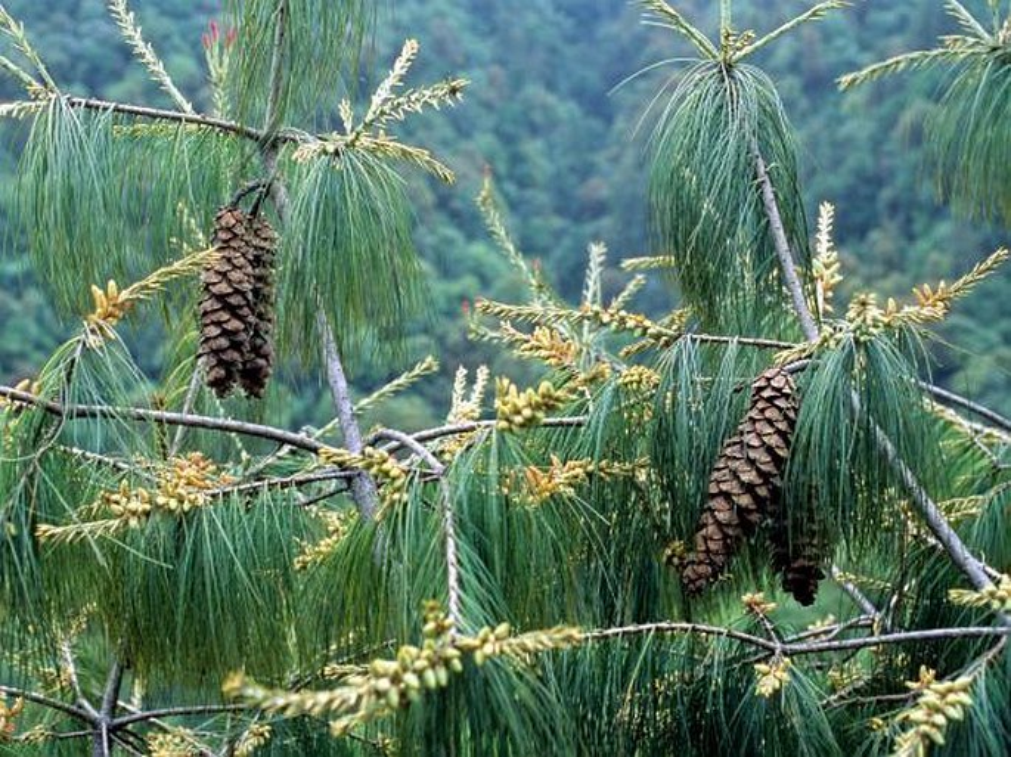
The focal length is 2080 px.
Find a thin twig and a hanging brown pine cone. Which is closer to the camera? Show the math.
Thin twig: pixel (170, 115), depth: about 177.8 cm
Hanging brown pine cone: pixel (743, 480), depth: about 148.7 cm
Comparison: 148.7 < 177.8
Closer: hanging brown pine cone
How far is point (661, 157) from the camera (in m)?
1.696
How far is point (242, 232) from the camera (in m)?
1.700
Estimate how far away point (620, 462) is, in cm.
162.1
